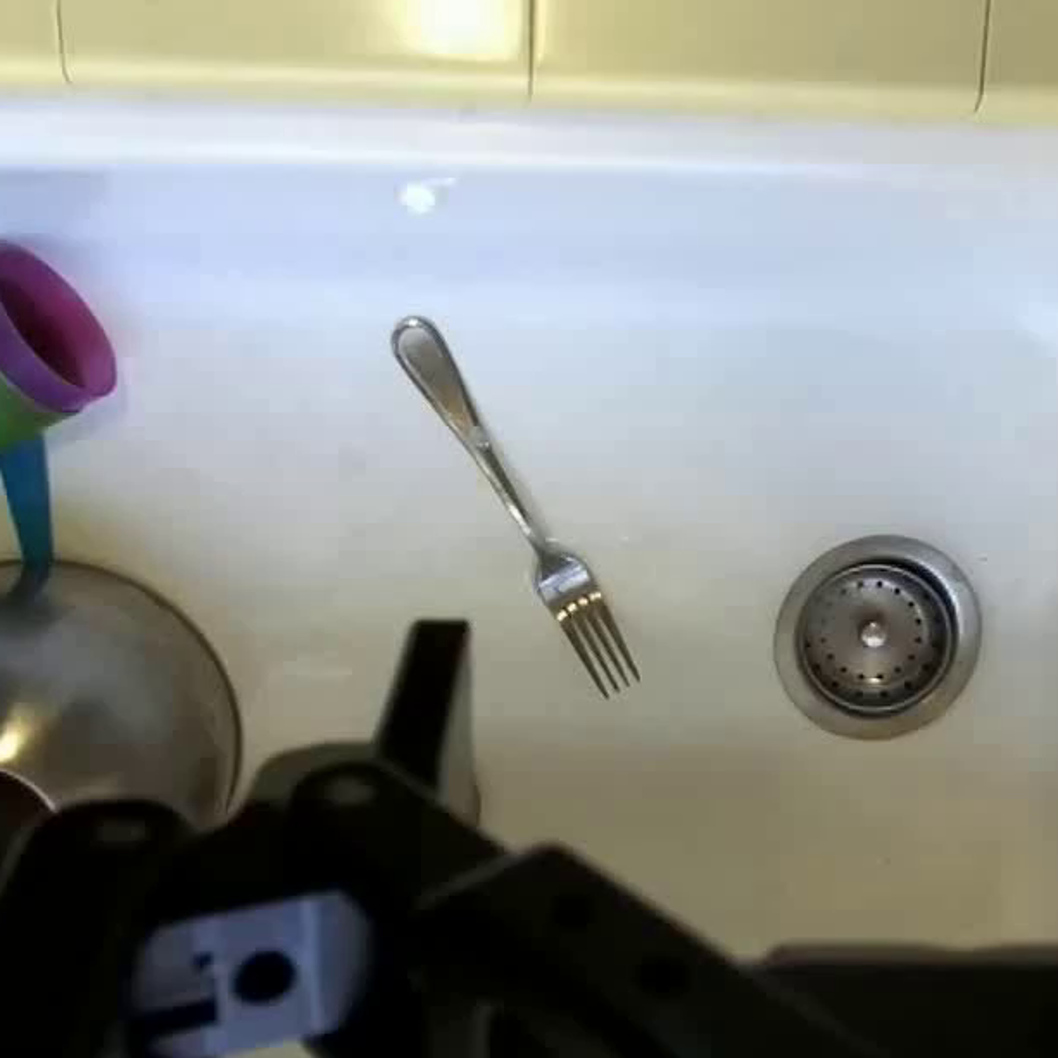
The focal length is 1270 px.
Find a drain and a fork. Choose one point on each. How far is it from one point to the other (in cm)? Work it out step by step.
Drain: pixel (874, 639), depth ≈ 67.5 cm
Fork: pixel (491, 459), depth ≈ 63.7 cm
Offset in the image plane ≈ 22.3 cm
Depth offset = 67.5 − 63.7 = 3.8 cm
Distance = √(offset in the image plane² + depth offset²) = √(22.3² + 3.8²) = 22.6 cm
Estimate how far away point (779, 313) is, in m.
0.633
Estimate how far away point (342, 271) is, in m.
0.612
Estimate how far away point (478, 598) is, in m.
0.653
